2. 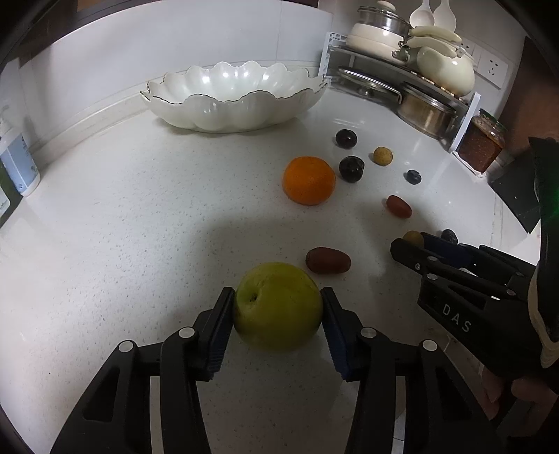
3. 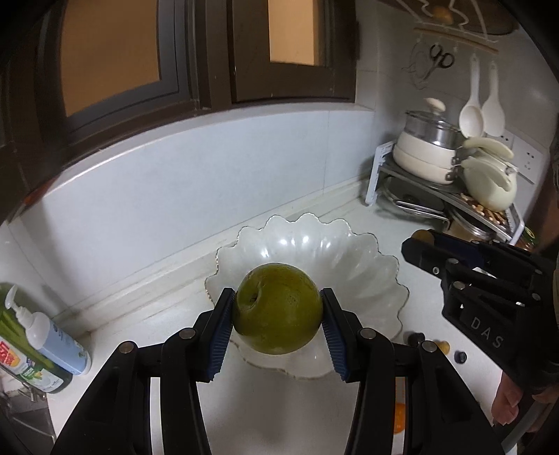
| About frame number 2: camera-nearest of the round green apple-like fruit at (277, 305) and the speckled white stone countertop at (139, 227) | the round green apple-like fruit |
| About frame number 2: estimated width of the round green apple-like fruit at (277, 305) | 0.042 m |
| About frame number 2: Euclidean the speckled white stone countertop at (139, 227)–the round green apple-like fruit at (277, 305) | 0.144 m |
